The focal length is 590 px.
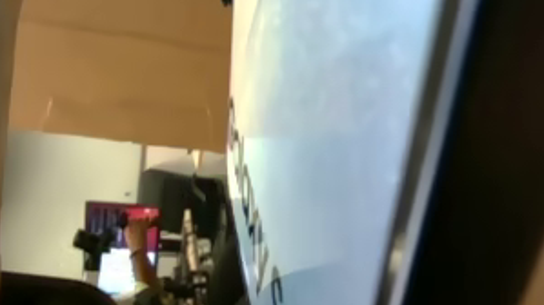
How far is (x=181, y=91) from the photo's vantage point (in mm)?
821

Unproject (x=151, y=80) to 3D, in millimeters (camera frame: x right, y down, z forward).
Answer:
(-160, -95, 811)

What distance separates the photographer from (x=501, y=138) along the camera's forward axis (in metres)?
0.033

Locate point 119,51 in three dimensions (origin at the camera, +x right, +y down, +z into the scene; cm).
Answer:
(-19.9, -13.0, 79.3)

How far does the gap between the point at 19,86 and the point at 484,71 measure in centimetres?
84.0

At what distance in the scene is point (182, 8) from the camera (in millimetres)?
780

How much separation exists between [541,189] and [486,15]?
0.011 metres

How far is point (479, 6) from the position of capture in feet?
0.102

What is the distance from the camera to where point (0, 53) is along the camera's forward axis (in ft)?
0.700

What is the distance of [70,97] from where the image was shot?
808mm

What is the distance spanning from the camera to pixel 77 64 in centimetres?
79.3

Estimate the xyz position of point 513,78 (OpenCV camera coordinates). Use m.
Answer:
(0.013, -0.004, 0.032)

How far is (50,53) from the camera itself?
2.574 feet

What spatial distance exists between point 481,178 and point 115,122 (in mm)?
826

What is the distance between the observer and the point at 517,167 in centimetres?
3.3
